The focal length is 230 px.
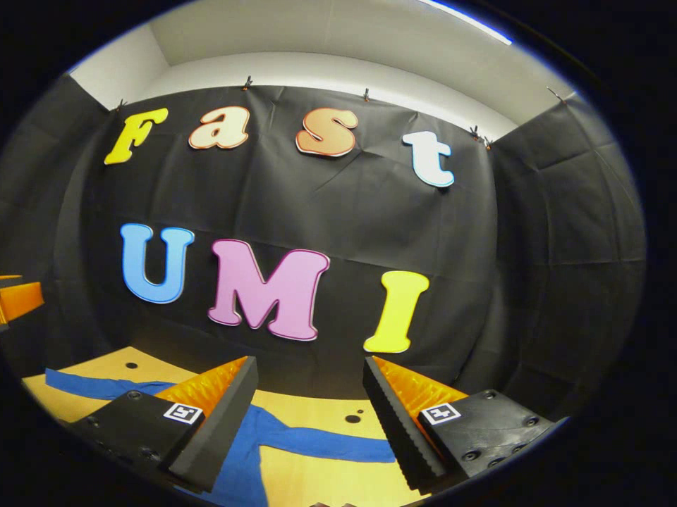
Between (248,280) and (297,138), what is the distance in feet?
1.72

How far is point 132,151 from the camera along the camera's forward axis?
1.680 feet

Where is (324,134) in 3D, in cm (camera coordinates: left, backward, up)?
(3.4, -63.3, 43.5)

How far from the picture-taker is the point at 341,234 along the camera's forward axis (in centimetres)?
63.8

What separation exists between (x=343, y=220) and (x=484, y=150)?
2.406ft

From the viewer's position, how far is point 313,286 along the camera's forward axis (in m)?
0.63

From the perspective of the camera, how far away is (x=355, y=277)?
2.117 ft

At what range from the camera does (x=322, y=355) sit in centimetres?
64.5

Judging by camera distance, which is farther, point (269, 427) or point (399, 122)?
point (399, 122)

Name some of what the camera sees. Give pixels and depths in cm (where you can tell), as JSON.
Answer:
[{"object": "sleeve", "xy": [321, 444]}, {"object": "light wooden table", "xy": [307, 412], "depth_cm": 57.2}]

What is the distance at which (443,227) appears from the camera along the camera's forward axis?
684mm

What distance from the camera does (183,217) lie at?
588 millimetres

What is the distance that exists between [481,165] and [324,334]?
917 mm

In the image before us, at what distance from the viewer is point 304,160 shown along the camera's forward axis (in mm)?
621

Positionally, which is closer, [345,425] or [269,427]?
[269,427]

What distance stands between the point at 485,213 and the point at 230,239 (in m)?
0.89

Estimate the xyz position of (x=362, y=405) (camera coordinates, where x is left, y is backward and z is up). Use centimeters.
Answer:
(-11.2, -64.9, -62.6)

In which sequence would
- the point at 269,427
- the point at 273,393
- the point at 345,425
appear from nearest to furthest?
the point at 269,427 → the point at 345,425 → the point at 273,393
